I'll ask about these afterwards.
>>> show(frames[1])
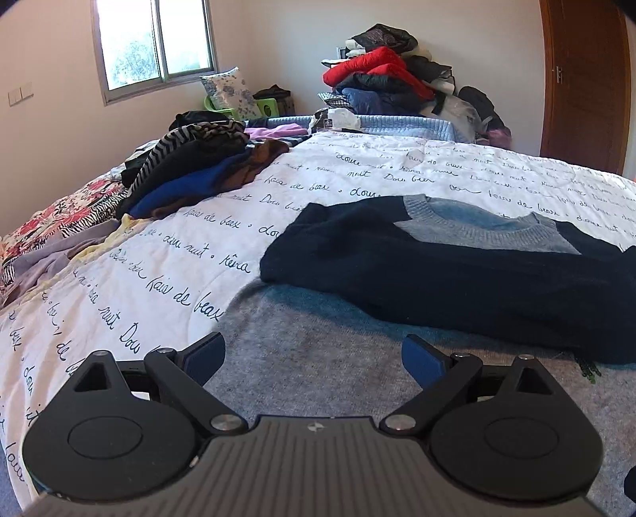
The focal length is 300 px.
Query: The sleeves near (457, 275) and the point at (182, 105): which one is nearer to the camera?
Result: The sleeves near (457, 275).
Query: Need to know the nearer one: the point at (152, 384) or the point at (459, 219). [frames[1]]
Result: The point at (152, 384).
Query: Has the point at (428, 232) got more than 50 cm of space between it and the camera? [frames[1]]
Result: No.
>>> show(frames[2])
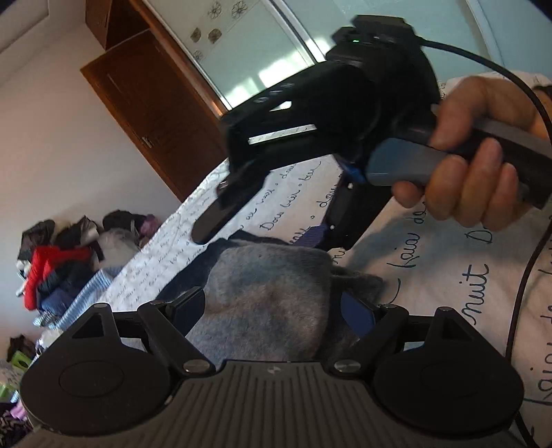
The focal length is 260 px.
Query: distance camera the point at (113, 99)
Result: 190.9 cm.
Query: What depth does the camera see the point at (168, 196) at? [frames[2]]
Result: 240.4 cm.
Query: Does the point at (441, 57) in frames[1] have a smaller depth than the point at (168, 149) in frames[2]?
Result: Yes.
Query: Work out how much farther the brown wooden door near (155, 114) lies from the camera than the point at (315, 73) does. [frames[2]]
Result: 208.9 cm.
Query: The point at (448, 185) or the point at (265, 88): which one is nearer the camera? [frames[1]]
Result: The point at (448, 185).
